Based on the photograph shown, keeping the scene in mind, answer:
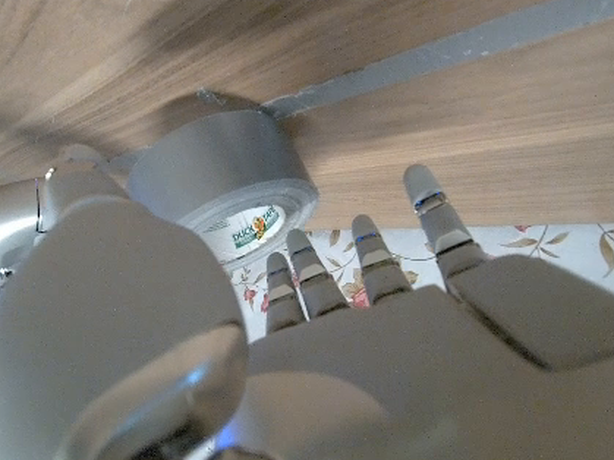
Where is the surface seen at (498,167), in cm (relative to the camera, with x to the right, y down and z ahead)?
(13.7, -4.2, 26.0)

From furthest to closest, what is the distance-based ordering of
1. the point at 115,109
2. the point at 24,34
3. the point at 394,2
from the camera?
the point at 115,109 → the point at 24,34 → the point at 394,2

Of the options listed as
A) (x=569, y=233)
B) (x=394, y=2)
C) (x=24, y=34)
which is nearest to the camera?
(x=394, y=2)

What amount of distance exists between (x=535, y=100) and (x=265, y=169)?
0.145m

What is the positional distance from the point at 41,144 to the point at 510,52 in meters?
0.377

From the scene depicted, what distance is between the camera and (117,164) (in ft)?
1.051

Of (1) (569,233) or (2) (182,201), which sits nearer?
(2) (182,201)

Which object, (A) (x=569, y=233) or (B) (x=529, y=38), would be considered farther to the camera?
(A) (x=569, y=233)

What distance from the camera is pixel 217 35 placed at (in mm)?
156

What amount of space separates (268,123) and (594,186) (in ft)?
0.807

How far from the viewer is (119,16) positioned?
0.148 meters

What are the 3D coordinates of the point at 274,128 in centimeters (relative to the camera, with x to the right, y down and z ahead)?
(-2.2, -6.1, 21.1)

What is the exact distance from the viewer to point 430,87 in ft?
0.599

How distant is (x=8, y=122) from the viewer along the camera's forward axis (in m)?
0.256

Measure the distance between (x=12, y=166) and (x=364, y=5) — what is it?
44.9 cm

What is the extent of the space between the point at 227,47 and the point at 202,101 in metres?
0.053

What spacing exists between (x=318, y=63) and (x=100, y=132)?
0.202 m

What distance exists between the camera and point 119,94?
0.675ft

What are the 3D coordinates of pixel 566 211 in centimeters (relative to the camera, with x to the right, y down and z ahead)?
(22.5, -1.5, 32.4)

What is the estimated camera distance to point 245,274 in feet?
1.847

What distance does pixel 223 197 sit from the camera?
0.179 m

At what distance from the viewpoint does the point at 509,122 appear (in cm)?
20.8

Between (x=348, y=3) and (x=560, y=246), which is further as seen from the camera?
(x=560, y=246)
